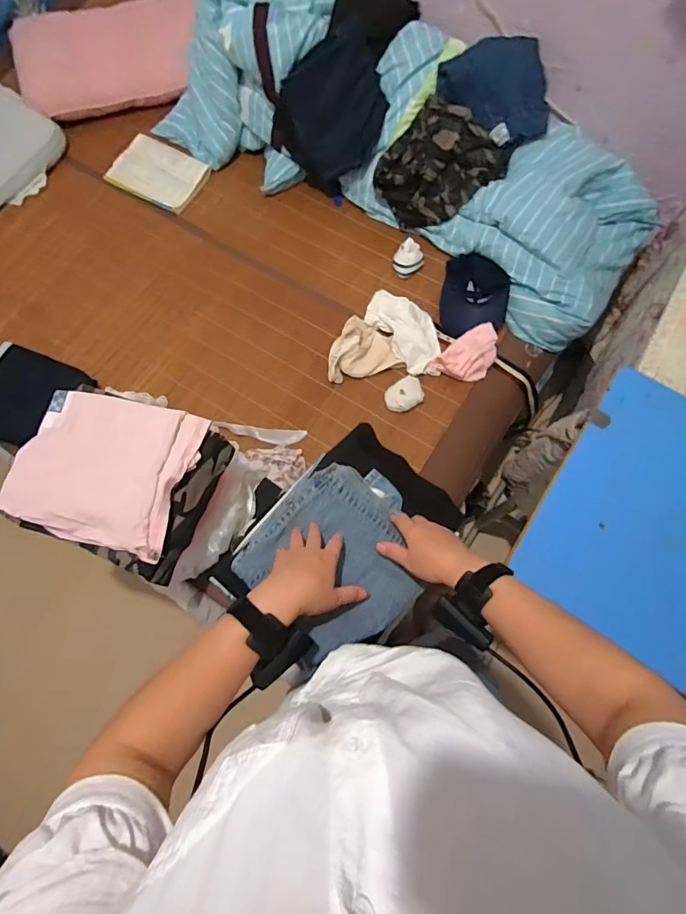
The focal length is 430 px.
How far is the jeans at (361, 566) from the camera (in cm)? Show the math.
Endpoints: (249, 590), (392, 485)
Actual size ≈ 24.1 cm
Size in the image = √((392 - 249)² + (590 - 485)²) = 177 px
Distance = focal length · actual size / size in the image = 430 · 24.1 / 177 = 58.5 cm
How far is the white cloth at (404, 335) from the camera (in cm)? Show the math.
Endpoints: (373, 295), (438, 373)
Actual size ≈ 25.7 cm
Size in the image = √((438 - 373)² + (373 - 295)²) = 102 px
Distance = focal length · actual size / size in the image = 430 · 25.7 / 102 = 108.3 cm
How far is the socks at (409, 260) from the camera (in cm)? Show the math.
Endpoints: (420, 245), (395, 272)
Actual size ≈ 9.7 cm
Size in the image = √((420 - 395)² + (272 - 245)²) = 37 px
Distance = focal length · actual size / size in the image = 430 · 9.7 / 37 = 112.7 cm
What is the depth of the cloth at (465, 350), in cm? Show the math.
Endpoints: (491, 324), (452, 378)
Actual size ≈ 16.4 cm
Size in the image = √((491 - 452)² + (378 - 324)²) = 67 px
Distance = focal length · actual size / size in the image = 430 · 16.4 / 67 = 105.3 cm
